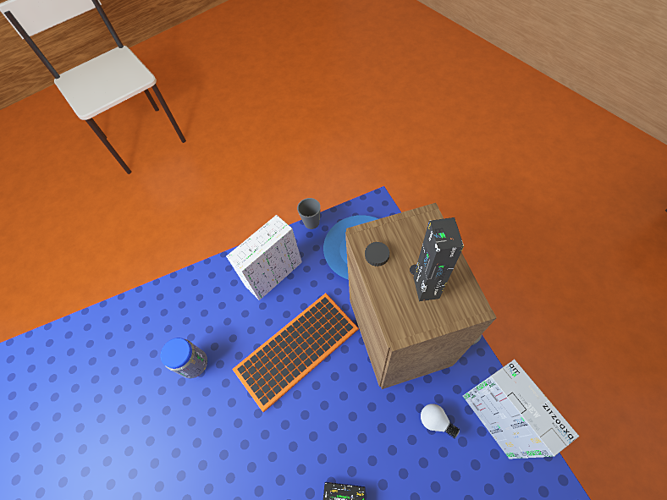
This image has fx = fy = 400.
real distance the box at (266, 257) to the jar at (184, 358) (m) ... 0.290
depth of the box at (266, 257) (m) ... 0.956
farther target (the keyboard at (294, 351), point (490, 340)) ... point (490, 340)
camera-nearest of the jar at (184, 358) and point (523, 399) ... point (523, 399)
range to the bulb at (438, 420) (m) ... 0.858
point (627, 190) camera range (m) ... 2.160
